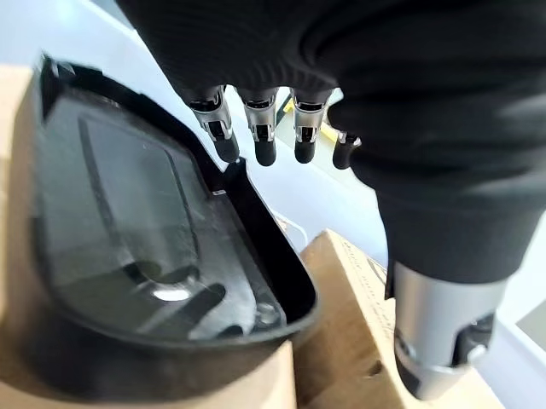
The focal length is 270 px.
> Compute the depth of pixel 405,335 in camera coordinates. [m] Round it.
Relative to the camera, pixel 405,335 sits at a depth of 0.08 meters.
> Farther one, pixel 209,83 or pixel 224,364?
As for pixel 209,83 and pixel 224,364, the farther away is pixel 224,364.
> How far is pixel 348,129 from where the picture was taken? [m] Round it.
The estimated depth of pixel 348,129 from the camera is 0.07 meters.
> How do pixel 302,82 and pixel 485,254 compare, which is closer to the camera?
Between pixel 302,82 and pixel 485,254, the one closer to the camera is pixel 485,254.
